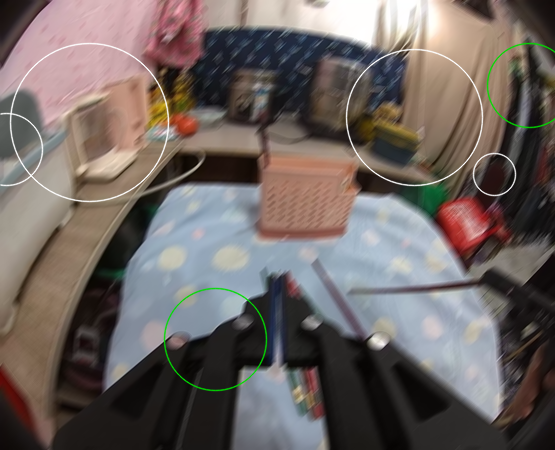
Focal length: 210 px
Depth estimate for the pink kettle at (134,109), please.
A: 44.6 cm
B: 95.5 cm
A
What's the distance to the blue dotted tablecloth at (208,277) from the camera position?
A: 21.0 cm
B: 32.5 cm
B
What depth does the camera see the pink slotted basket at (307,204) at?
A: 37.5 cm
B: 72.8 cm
A
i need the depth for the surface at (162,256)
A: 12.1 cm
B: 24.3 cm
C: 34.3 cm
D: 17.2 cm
C
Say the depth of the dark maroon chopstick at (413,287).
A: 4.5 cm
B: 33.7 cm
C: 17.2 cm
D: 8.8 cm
B
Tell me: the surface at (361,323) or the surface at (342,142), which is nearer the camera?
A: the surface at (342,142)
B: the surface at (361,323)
B
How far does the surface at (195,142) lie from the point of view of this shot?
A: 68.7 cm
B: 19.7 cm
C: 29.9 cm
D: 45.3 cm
A
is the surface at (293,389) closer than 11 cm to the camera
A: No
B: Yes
A
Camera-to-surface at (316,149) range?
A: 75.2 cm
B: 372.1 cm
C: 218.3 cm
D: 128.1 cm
A
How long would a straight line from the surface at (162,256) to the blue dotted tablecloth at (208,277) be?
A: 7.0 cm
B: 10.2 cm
B
